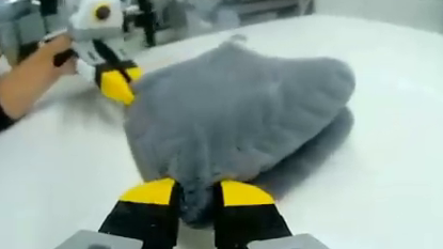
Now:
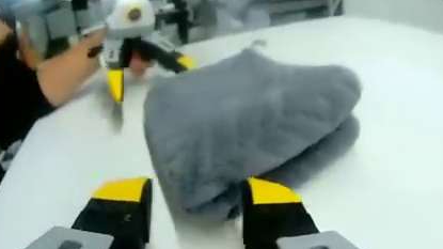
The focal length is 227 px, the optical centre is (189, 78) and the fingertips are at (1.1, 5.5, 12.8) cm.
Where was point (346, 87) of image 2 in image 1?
[341, 79]
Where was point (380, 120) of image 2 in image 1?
[372, 116]
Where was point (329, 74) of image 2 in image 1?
[323, 66]
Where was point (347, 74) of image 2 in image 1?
[341, 67]
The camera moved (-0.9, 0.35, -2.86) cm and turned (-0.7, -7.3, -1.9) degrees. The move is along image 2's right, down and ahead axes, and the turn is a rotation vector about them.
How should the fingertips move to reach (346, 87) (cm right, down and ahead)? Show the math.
In image 1: (341, 79)
Lens distortion: too large to triangulate
Depth by eye ≈ 13.4 cm
Right of the camera ≈ 11.2 cm
Down from the camera ≈ 0.6 cm
From the fingertips = (right, down, depth) - fingertips = (11.2, 0.6, 13.4) - (1.1, 5.5, 12.8) = (10.1, -4.9, 0.6) cm
Between the fingers? no
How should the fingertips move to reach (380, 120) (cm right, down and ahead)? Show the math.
In image 1: (372, 116)
Lens distortion: too large to triangulate
Depth by eye ≈ 18.5 cm
Right of the camera ≈ 21.5 cm
Down from the camera ≈ 4.7 cm
From the fingertips = (right, down, depth) - fingertips = (21.5, 4.7, 18.5) - (1.1, 5.5, 12.8) = (20.4, -0.8, 5.7) cm
Between the fingers? no
